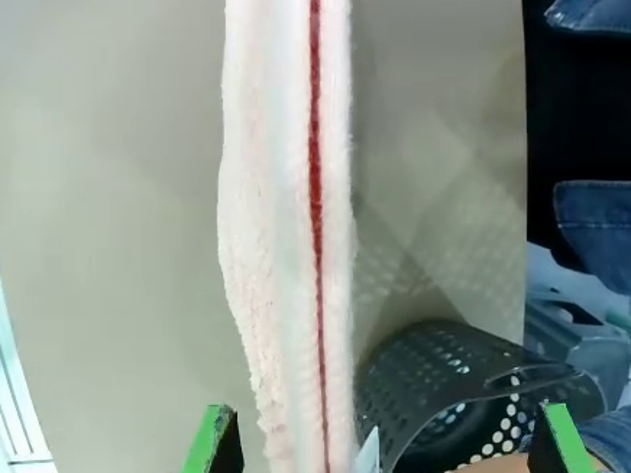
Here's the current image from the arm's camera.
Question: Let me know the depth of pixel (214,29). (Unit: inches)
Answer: Close to 19.1in.

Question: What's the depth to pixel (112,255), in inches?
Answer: The camera is 19.7in from pixel (112,255).

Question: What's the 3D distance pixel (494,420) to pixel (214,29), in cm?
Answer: approx 55.2cm

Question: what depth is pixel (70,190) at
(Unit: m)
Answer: Its depth is about 0.482m.

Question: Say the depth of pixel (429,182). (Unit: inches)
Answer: Somewhere near 21.9in.

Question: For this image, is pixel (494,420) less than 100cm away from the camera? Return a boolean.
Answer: true

